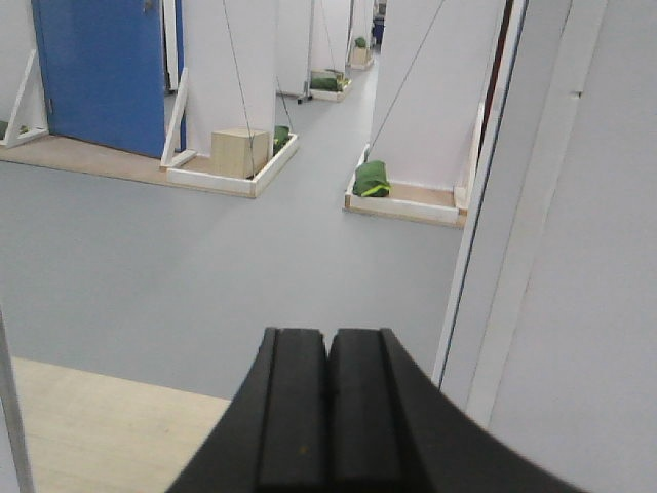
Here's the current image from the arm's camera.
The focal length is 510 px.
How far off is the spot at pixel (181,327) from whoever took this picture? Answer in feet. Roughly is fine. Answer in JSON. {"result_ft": 6}
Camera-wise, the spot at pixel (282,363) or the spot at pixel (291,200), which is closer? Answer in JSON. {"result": "spot at pixel (282,363)"}
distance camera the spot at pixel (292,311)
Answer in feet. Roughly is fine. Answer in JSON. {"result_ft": 6}
